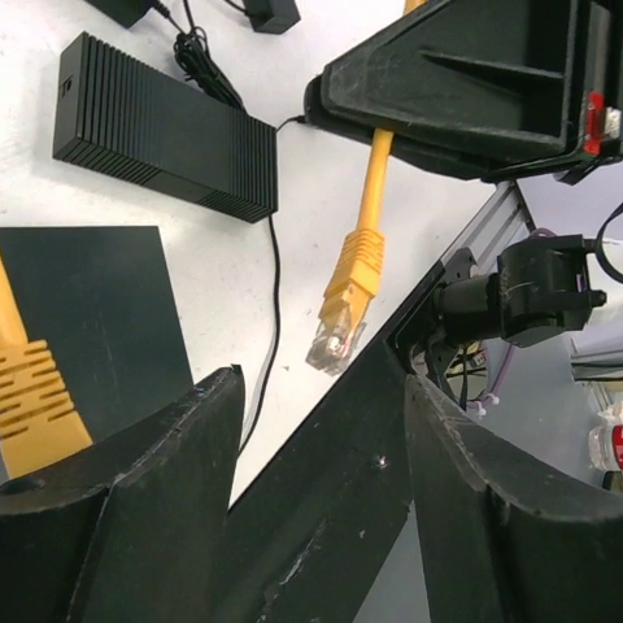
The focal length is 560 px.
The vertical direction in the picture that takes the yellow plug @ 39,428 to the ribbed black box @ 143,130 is up.
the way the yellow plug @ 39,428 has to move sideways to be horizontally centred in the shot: right.
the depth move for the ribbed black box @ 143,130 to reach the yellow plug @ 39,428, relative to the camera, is closer
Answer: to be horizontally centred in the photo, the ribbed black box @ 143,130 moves right.
